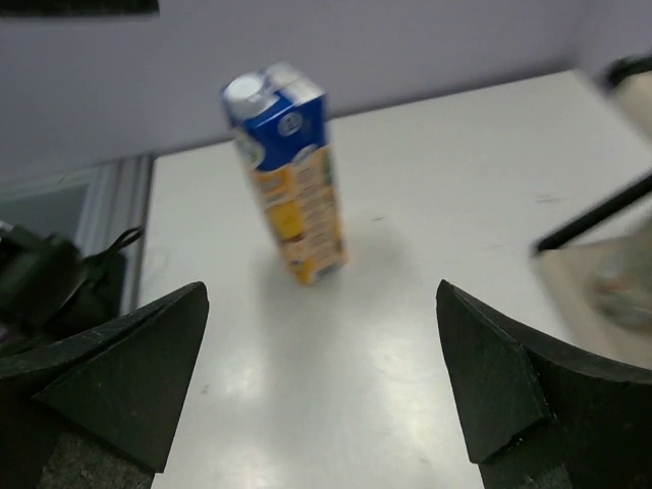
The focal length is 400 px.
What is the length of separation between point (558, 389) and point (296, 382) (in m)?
0.365

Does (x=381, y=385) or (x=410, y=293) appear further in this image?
(x=410, y=293)

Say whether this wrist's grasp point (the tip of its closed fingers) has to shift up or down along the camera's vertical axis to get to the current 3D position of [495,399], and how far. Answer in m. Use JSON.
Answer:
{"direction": "down", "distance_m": 0.018}

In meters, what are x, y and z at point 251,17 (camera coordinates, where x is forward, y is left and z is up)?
(0.512, 0.107, 0.289)

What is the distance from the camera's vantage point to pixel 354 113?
0.658m

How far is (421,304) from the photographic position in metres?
0.438

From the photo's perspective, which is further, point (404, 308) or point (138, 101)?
point (138, 101)

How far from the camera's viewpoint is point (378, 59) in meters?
0.595

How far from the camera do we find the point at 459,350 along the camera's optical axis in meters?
0.120

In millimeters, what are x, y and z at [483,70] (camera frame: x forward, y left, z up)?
(649, -244, 280)

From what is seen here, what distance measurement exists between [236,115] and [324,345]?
247 mm

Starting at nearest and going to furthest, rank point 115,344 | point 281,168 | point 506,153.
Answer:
point 115,344 → point 281,168 → point 506,153

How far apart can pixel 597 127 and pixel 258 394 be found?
57.9cm

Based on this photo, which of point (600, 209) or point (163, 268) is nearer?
point (600, 209)

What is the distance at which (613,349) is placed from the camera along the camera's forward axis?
0.360m

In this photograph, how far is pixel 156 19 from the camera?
489mm

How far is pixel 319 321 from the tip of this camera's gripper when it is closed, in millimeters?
299

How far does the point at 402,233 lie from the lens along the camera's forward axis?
498 mm

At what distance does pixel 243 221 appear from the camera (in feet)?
1.775

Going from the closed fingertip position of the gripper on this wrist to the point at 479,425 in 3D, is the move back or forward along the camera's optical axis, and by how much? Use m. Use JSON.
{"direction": "back", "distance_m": 0.046}

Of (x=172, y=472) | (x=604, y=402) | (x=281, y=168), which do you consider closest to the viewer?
(x=604, y=402)

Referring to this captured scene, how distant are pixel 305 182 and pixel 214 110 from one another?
0.328 meters

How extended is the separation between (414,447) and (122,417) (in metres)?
0.324

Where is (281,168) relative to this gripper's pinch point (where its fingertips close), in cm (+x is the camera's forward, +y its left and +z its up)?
(18.0, 3.8, 7.9)

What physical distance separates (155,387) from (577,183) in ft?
1.815

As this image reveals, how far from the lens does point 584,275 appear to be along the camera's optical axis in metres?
0.401

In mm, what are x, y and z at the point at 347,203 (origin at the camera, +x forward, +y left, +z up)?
(538, -19, 52)
